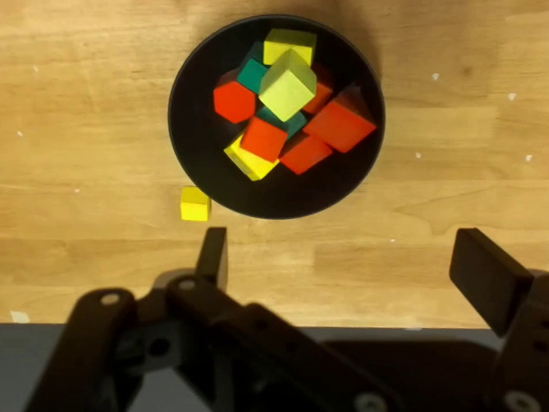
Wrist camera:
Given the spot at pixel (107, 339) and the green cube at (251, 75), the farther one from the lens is the green cube at (251, 75).
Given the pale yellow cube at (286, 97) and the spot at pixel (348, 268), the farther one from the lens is the spot at pixel (348, 268).
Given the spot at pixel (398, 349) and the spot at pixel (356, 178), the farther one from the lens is the spot at pixel (356, 178).
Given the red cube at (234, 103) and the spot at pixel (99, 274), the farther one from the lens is the spot at pixel (99, 274).
